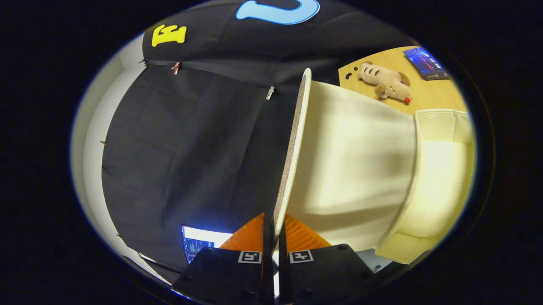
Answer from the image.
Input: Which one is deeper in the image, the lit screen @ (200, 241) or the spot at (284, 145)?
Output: The spot at (284, 145).
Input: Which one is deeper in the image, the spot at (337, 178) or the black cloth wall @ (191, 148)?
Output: The black cloth wall @ (191, 148).
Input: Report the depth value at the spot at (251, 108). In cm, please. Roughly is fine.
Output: 78 centimeters.
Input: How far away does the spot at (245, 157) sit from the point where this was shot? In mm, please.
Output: 773 millimeters.
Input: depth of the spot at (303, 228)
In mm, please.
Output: 103 millimeters.
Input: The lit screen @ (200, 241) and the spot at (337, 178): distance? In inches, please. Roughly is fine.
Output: 30 inches.
